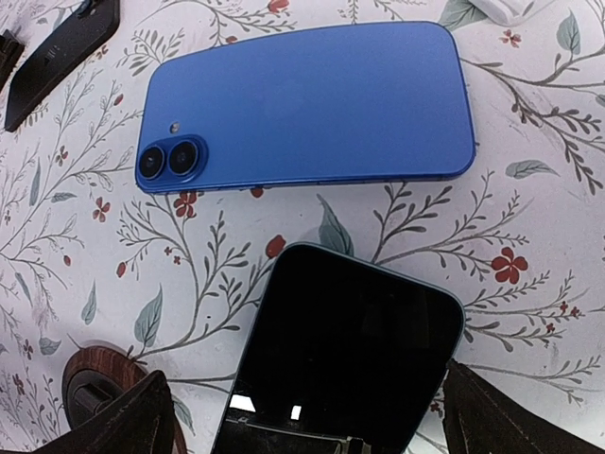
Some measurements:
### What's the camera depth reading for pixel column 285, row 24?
In camera coordinates, pixel column 285, row 24 has a depth of 5.3 in.

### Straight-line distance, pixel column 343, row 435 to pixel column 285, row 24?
A string stretched from pixel column 343, row 435 to pixel column 285, row 24 would measure 7.1 in.

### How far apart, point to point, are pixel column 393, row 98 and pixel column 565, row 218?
The estimated distance from pixel column 565, row 218 to pixel column 393, row 98 is 3.3 in.

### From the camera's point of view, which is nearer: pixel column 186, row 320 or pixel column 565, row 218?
Pixel column 186, row 320 and pixel column 565, row 218 differ in depth, and the closer of them is pixel column 565, row 218.

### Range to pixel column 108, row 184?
The distance between the lens and pixel column 108, row 184 is 5.9 in.

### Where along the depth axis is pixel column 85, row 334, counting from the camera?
From the viewpoint of this photo, pixel column 85, row 334 is 5.7 in away.

